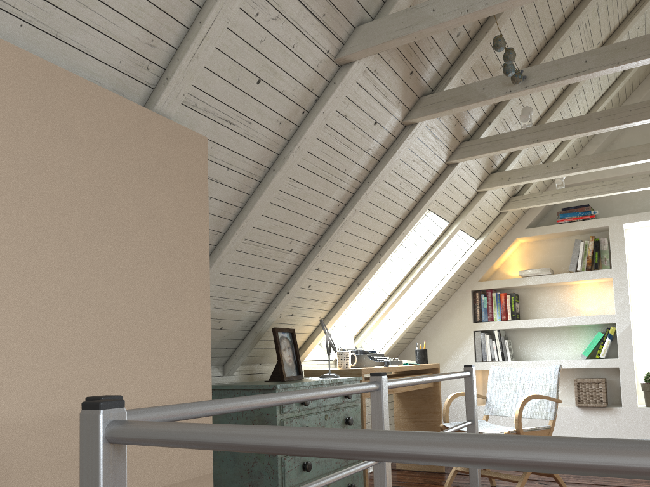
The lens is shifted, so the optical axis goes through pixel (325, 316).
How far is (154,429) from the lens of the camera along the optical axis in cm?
52

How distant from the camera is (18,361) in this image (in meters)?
1.14

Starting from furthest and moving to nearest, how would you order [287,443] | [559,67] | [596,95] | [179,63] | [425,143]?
[596,95] → [425,143] → [559,67] → [179,63] → [287,443]

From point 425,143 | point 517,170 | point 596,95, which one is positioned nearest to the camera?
point 425,143

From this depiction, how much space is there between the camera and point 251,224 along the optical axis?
7.10ft

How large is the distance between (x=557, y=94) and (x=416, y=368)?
1.88m

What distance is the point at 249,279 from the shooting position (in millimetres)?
2501

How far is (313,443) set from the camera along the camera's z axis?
0.43 m

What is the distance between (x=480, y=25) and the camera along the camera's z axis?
2.31 meters

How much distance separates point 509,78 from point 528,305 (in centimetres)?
266

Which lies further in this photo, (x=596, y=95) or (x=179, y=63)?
(x=596, y=95)

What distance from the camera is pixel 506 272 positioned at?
4.64m

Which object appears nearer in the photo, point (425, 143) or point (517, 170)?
point (425, 143)

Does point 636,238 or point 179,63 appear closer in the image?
point 179,63

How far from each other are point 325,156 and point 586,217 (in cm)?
274

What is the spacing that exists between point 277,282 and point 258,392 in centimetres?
57

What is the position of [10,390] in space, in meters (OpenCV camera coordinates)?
(-0.63, 0.15, 1.12)

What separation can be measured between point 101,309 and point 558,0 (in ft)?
8.10

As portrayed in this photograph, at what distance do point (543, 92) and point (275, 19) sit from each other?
2.05 metres

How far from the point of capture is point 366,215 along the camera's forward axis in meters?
2.79

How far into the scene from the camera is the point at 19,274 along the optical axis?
1152 millimetres

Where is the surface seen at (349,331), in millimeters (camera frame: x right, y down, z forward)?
(169, 106, 3856)

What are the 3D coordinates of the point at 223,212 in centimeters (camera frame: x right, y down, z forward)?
(-38, -38, 208)
